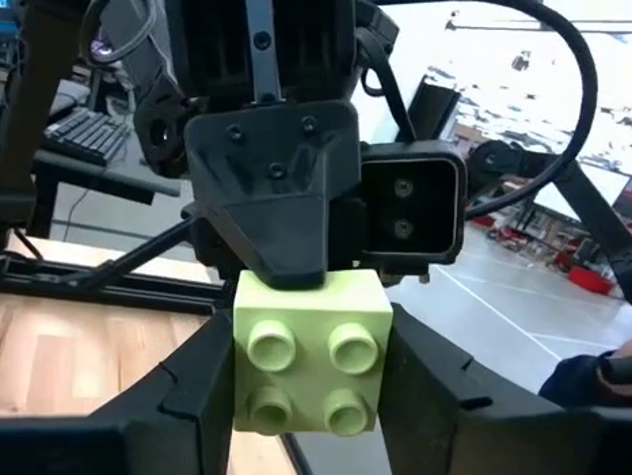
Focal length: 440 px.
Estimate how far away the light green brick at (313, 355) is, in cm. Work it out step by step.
Actual size ≈ 3.1 cm
Edge pixels: (313, 291), (313, 432)
Size in pixels = 432 − 291 = 141 px
Depth = focal length × actual size ÷ size in pixels = 440 × 3.1 ÷ 141 = 9.7 cm
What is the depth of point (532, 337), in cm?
353.5
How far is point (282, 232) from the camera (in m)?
0.106
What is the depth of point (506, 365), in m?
2.942
